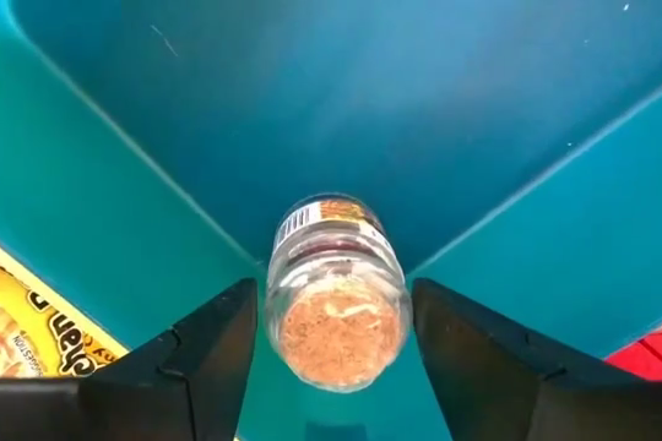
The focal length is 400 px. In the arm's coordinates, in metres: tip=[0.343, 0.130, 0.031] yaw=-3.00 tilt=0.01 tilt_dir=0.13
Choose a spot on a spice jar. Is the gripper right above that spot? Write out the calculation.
Spice jar: pixel (337, 294)
Where the gripper would land: (338, 293)
Gap right in the picture ≈ -0.001 m
Gap up in the picture ≈ 0.011 m
Picture right, in the arm's axes = (cos(yaw), sin(yaw)) = (cos(-3.00), sin(-3.00)) = (-0.990, -0.141)
Picture up, in the arm's axes = (-sin(yaw), cos(yaw)) = (0.141, -0.990)
Move = gap right · picture right + gap up · picture up = -0.001 · (-0.990, -0.141) + 0.011 · (0.141, -0.990) = (0.003, -0.011) m
Target = tip + move = (0.343, 0.130) + (0.003, -0.011) = (0.346, 0.119) m
Distance to move = √(0.003² + (-0.011)²) = 0.011 m
Lined up (within 0.02 m)? 0.011 < 0.02, so yes
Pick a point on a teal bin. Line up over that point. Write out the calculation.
Teal bin: pixel (310, 112)
Where the gripper would land: (338, 293)
Gap right in the picture ≈ -0.008 m
Gap up in the picture ≈ 0.046 m
Picture right, in the arm's axes = (cos(yaw), sin(yaw)) = (cos(-3.00), sin(-3.00)) = (-0.990, -0.141)
Picture up, in the arm's axes = (-sin(yaw), cos(yaw)) = (0.141, -0.990)
Move = gap right · picture right + gap up · picture up = -0.008 · (-0.990, -0.141) + 0.046 · (0.141, -0.990) = (0.014, -0.044) m
Target = tip + move = (0.343, 0.130) + (0.014, -0.044) = (0.357, 0.086) m
Distance to move = √(0.014² + (-0.044)²) = 0.046 m
Already lined up (within 0.02 m)? 0.046 ≥ 0.02, so no
